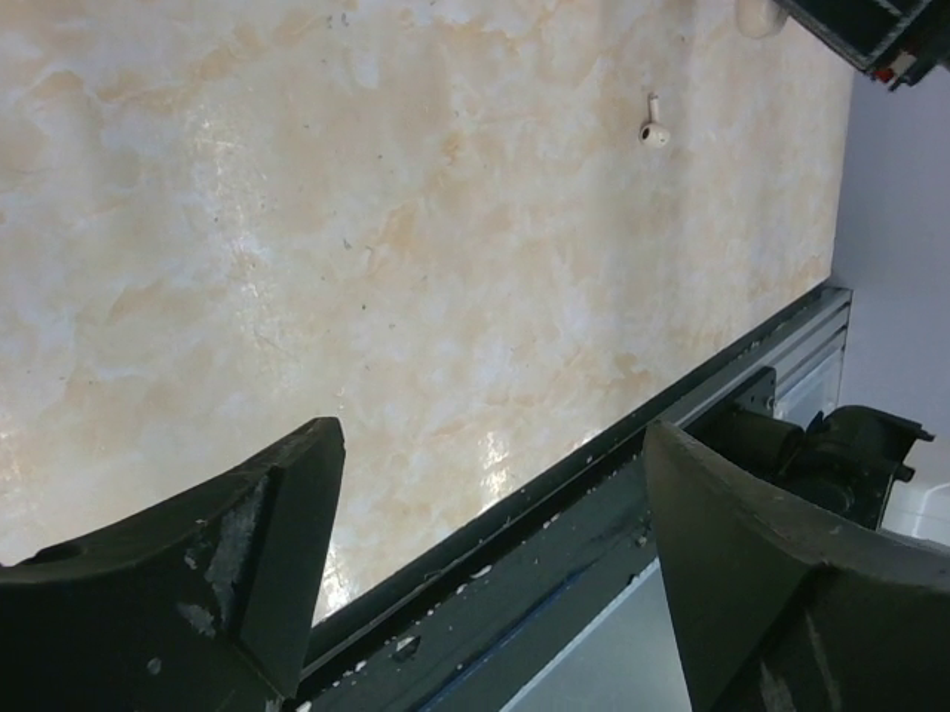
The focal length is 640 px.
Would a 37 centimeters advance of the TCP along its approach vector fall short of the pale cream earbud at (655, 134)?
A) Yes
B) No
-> B)
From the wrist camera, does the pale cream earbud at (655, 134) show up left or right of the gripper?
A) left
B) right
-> B)
